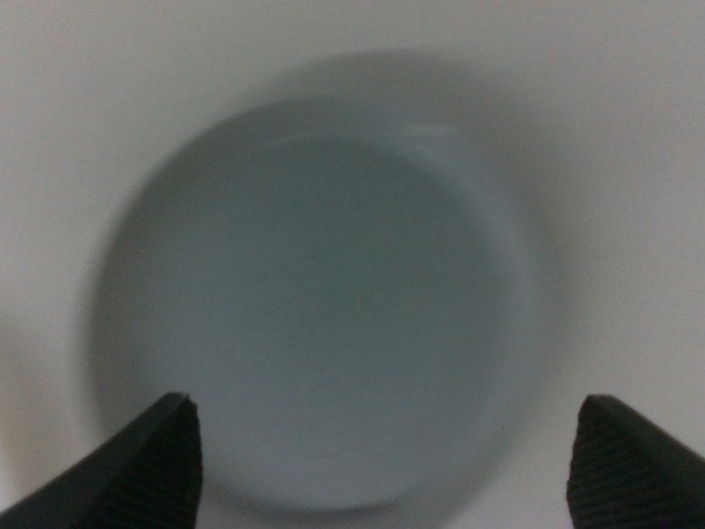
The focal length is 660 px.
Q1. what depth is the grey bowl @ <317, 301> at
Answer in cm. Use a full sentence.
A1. In camera coordinates, the grey bowl @ <317, 301> has a depth of 28.7 cm.

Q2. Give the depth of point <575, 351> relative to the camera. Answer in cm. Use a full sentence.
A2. Point <575, 351> sits 27.8 cm from the camera.

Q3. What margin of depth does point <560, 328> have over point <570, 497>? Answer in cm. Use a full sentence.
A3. From the viewpoint, point <560, 328> is farther than point <570, 497> by approximately 16.0 cm.

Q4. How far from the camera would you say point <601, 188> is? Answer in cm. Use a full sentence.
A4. The depth of point <601, 188> is 28.1 cm.

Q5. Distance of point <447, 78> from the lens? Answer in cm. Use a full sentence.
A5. Point <447, 78> has a depth from the camera of 28.9 cm.

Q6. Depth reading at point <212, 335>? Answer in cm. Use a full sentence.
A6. The distance from the camera to point <212, 335> is 29.0 cm.

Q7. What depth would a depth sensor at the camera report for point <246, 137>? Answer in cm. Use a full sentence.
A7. Relative to the camera, point <246, 137> sits at a depth of 29.4 cm.

